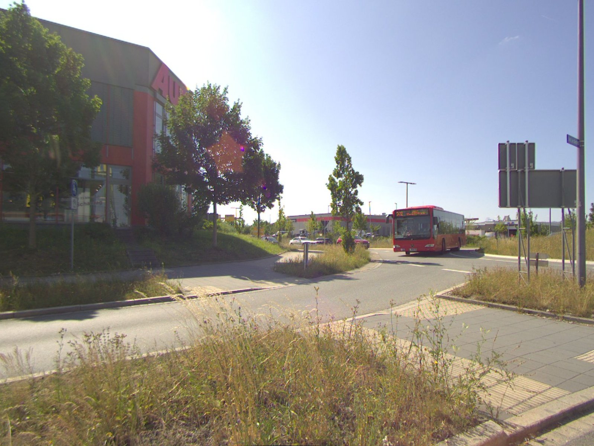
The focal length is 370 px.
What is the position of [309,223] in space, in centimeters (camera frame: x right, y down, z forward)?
(264, 5, 7908)

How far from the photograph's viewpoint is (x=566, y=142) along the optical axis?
7376 mm

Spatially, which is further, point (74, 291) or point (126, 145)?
point (126, 145)

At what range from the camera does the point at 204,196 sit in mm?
19135

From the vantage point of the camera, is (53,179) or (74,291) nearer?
(74,291)

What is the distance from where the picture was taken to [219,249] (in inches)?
723

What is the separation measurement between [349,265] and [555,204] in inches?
308

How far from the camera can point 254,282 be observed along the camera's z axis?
10.6m

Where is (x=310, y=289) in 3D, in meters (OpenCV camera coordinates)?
(0.33, 1.64, 9.32)

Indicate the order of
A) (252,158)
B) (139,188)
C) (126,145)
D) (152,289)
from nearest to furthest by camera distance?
(152,289)
(252,158)
(139,188)
(126,145)

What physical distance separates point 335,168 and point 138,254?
11301 millimetres

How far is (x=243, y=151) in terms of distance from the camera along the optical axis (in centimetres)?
1912

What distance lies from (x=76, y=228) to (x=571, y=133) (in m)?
19.6

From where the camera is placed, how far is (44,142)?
13110 millimetres

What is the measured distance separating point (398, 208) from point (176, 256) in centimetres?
1404

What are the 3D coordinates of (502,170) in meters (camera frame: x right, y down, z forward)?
(5.07, -1.25, 9.16)

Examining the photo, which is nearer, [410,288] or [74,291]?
[74,291]

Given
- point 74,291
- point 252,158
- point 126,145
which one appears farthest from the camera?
point 126,145

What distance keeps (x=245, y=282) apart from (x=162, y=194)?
11765 millimetres

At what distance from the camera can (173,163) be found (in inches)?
677

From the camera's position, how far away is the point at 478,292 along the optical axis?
303 inches

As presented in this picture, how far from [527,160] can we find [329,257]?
818 cm

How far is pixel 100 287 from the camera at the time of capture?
8.43 meters
